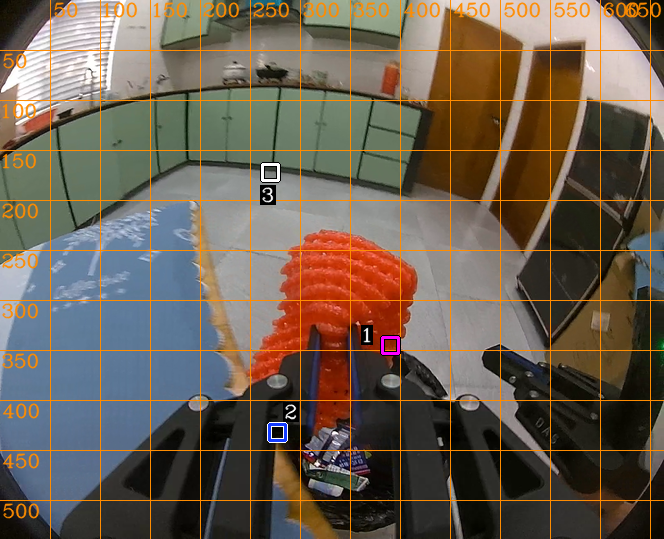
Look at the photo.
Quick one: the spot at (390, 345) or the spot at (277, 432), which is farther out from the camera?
Comparing the spot at (390, 345) and the spot at (277, 432), the more distant object is the spot at (390, 345).
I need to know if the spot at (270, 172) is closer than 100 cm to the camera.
Nope.
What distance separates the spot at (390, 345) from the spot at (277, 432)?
The straight-line distance between the spot at (390, 345) and the spot at (277, 432) is 9 cm.
